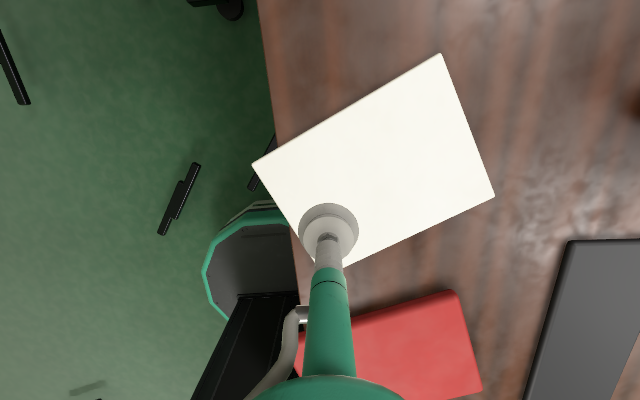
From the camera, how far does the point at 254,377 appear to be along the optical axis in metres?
0.678

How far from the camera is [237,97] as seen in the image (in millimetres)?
1011

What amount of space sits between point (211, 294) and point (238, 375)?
1.288 feet

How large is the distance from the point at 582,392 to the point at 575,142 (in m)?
0.396

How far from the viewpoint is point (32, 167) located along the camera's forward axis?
1.124 m

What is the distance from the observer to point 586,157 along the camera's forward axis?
0.299 metres

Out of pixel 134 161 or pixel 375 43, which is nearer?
pixel 375 43

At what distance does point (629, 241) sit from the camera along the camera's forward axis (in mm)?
320

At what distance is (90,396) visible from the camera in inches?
61.84

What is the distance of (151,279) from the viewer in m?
1.291

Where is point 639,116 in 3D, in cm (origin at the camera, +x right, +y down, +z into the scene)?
(35.3, -9.2, 28.4)

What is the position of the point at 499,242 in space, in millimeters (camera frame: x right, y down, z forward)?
(235, 56, 336)

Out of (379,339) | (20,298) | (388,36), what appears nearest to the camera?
(388,36)

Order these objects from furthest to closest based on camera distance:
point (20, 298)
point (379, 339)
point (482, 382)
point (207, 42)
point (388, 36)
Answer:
point (20, 298)
point (207, 42)
point (482, 382)
point (379, 339)
point (388, 36)

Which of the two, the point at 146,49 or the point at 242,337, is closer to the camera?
the point at 242,337

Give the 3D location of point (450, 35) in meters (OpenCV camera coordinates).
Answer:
(0.134, -0.170, 0.265)

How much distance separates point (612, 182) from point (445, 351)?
29.9cm

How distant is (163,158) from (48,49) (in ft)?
1.807

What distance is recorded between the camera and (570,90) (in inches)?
10.92

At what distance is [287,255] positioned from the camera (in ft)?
3.093

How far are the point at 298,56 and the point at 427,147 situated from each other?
0.573ft

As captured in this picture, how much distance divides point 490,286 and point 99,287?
5.580 ft

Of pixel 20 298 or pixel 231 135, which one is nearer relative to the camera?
pixel 231 135
